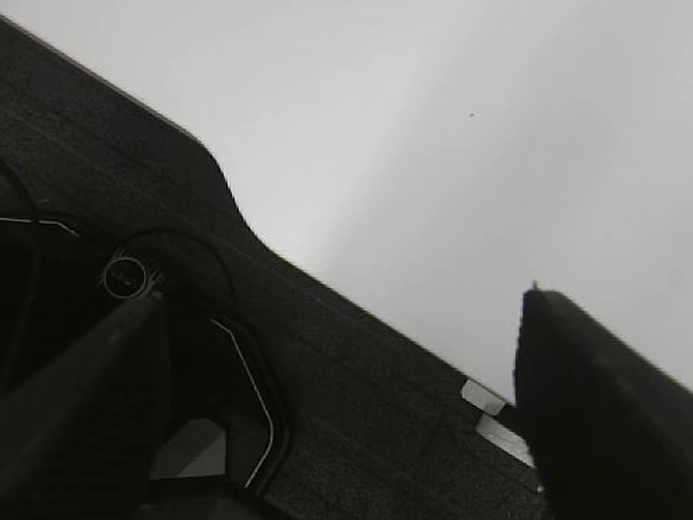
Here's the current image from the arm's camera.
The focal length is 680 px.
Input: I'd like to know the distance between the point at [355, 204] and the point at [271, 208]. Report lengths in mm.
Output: 35 mm
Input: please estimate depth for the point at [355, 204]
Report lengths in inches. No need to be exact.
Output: 11 in
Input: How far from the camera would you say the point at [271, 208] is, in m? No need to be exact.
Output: 0.29 m
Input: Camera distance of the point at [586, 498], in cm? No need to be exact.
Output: 10 cm
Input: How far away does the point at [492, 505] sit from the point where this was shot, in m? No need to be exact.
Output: 0.97 m
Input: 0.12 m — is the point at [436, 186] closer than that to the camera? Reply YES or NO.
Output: NO
